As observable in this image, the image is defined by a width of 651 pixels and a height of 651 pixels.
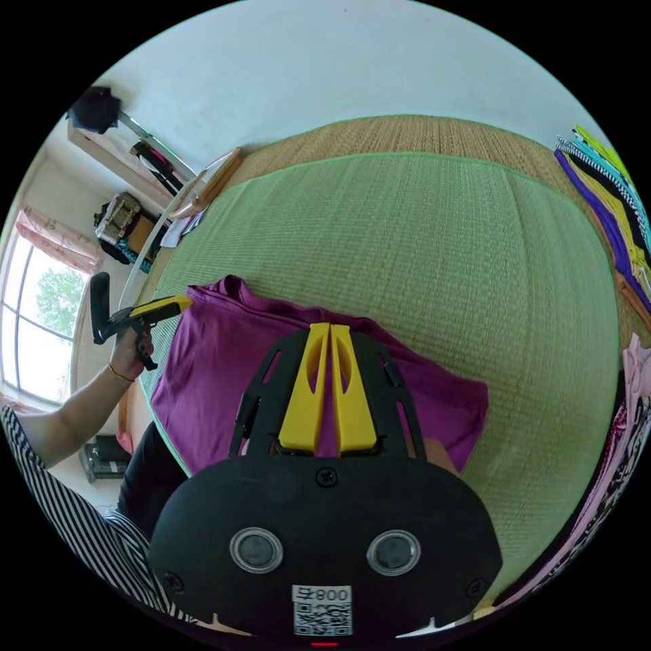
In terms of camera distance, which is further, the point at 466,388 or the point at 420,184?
the point at 420,184

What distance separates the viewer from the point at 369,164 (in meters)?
0.358

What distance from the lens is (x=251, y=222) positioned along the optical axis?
466 millimetres

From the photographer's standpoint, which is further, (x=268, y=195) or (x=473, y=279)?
(x=268, y=195)

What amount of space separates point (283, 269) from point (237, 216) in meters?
0.363

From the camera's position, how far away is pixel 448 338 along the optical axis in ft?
0.726

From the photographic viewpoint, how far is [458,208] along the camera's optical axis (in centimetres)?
25.4

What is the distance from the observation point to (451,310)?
22.7cm

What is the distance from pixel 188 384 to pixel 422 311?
513mm

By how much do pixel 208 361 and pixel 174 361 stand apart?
0.168 m

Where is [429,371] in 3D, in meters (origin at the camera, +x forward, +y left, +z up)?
(0.208, -0.122, -0.047)

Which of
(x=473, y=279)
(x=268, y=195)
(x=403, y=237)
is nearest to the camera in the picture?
(x=473, y=279)

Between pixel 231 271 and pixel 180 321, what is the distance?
23.0 cm

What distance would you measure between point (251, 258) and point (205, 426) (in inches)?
15.37

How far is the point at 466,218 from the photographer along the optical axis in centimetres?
24.4

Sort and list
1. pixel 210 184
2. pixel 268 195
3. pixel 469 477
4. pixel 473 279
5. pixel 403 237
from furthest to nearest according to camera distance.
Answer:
pixel 210 184
pixel 268 195
pixel 403 237
pixel 473 279
pixel 469 477

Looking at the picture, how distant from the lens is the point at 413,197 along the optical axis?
292mm

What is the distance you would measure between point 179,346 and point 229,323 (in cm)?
21.4

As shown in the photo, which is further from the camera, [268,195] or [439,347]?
[268,195]

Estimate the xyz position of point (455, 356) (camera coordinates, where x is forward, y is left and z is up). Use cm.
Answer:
(21.2, -16.3, -3.1)

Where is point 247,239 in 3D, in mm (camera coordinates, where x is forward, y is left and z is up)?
(449, 218, 247)

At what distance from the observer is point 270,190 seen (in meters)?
0.485

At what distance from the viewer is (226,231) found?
51.7cm
